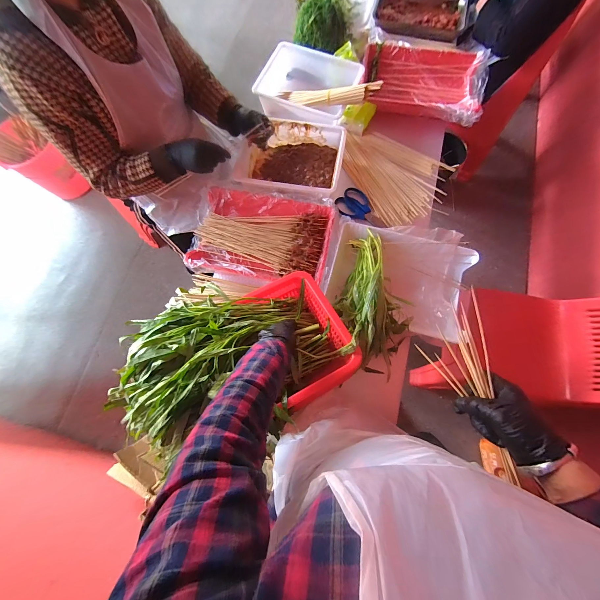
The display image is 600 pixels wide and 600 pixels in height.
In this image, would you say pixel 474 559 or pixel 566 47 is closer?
pixel 474 559

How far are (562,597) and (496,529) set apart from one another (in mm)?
33

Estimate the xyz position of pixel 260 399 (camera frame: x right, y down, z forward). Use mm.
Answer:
(-52, 132, 353)

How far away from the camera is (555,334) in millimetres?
844

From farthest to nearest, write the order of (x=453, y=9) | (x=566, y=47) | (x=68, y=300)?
(x=566, y=47), (x=68, y=300), (x=453, y=9)

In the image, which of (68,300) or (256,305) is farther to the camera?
(68,300)

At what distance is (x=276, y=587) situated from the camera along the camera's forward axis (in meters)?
0.145

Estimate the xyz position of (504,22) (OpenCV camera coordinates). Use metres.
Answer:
(0.679, -0.920, 0.877)

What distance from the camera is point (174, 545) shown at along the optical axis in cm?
17.9

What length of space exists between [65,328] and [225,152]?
1209 mm

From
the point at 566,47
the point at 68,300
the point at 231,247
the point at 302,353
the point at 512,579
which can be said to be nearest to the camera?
the point at 512,579

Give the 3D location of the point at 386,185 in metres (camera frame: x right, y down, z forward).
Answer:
(0.277, -0.368, 0.851)

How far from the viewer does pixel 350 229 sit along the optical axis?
76.1 cm

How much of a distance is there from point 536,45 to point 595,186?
1.898ft

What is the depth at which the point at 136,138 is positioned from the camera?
0.693m

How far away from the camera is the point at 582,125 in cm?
120.1

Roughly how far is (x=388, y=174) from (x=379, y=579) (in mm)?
943

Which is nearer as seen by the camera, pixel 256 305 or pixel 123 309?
pixel 256 305

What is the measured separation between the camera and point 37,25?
0.501 meters

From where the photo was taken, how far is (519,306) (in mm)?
918

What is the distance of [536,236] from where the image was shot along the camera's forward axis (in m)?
1.311

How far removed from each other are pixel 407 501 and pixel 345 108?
3.343 ft

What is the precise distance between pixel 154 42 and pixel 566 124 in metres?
1.805
